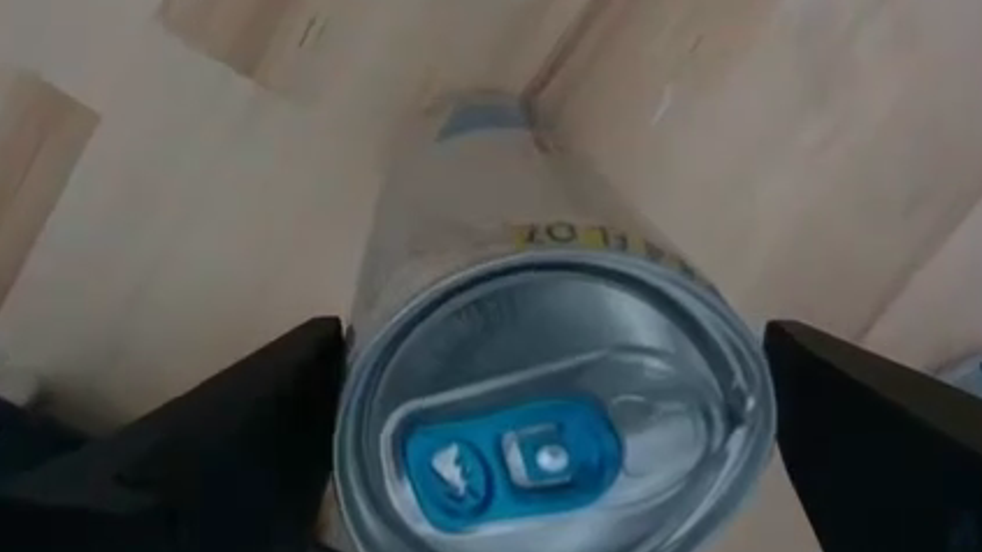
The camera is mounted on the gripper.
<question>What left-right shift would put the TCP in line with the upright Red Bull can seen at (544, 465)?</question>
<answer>0.5 centimetres left</answer>
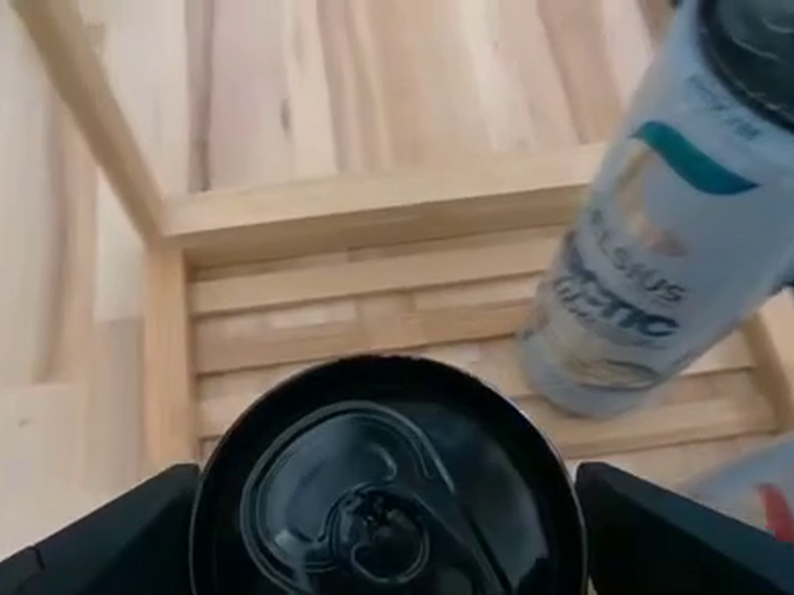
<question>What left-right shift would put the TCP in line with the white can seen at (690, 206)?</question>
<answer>6.6 centimetres right</answer>
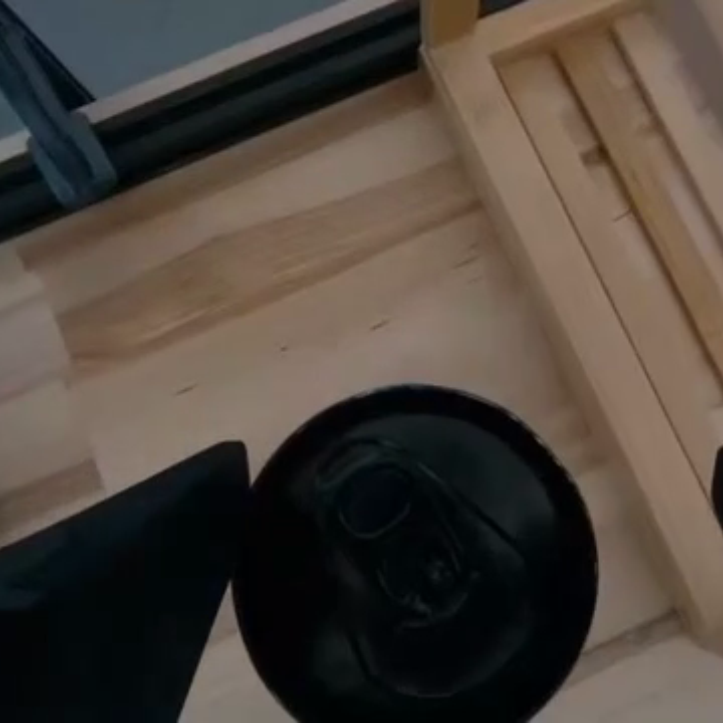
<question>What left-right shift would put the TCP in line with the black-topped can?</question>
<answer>1.3 centimetres left</answer>
